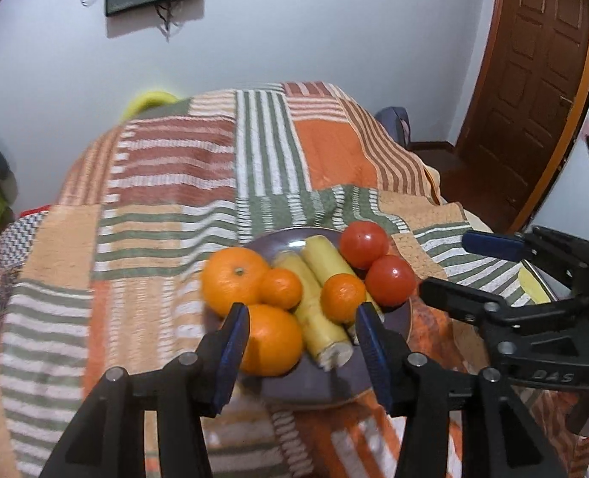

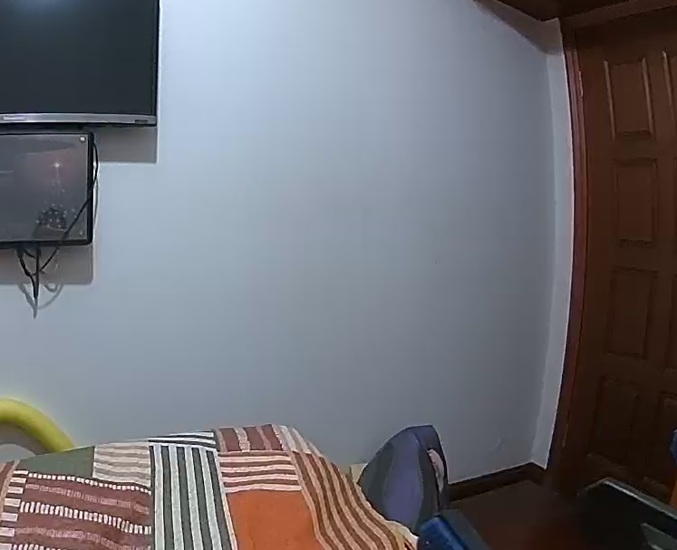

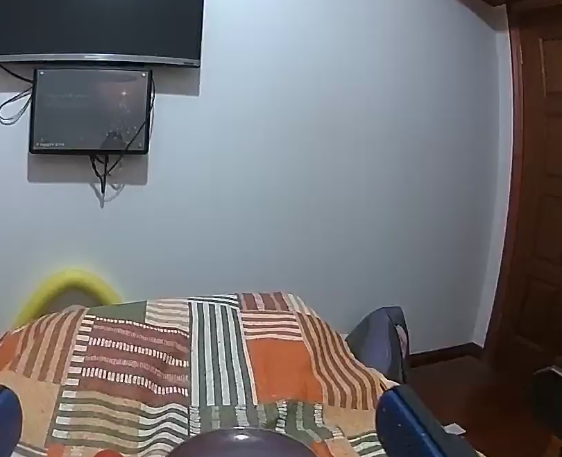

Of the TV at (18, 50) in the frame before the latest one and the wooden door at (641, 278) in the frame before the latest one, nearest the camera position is the TV.
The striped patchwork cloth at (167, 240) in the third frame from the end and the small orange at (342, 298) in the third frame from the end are 22 cm apart.
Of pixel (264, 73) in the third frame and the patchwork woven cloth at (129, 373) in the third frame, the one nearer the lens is the patchwork woven cloth at (129, 373) in the third frame.
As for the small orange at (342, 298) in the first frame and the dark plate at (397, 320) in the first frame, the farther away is the dark plate.
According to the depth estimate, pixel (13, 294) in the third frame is 126 cm from the camera.
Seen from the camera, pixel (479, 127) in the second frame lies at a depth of 206 cm.
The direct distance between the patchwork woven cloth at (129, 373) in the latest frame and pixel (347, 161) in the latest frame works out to 136 cm.
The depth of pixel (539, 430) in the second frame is 236 cm.
